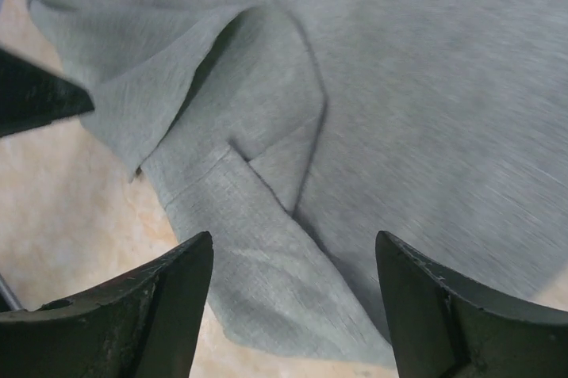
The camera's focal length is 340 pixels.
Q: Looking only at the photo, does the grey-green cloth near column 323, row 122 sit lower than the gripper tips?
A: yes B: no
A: B
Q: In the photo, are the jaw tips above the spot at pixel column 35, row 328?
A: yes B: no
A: A
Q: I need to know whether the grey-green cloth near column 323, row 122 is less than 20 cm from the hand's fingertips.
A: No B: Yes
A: B
